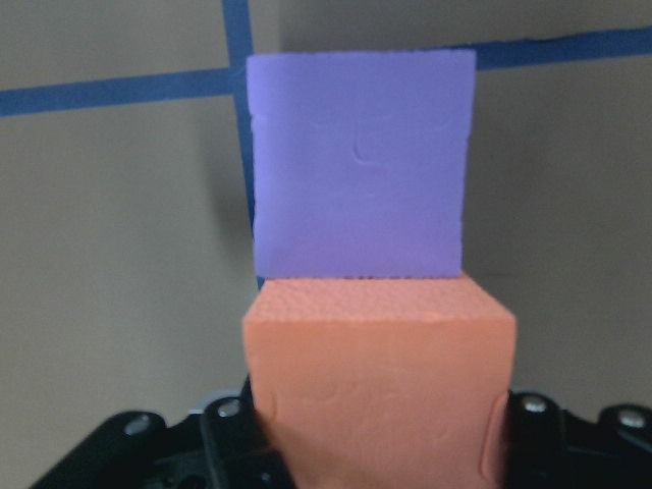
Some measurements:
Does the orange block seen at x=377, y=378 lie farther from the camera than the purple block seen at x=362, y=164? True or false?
false
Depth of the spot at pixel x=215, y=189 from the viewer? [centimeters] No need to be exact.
19 centimeters
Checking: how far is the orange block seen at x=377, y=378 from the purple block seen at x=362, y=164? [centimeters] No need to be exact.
5 centimeters
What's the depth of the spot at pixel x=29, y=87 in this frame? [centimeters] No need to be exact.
19 centimeters
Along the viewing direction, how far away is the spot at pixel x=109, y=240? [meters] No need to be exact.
0.20 meters
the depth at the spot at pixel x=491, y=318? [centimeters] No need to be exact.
10 centimeters
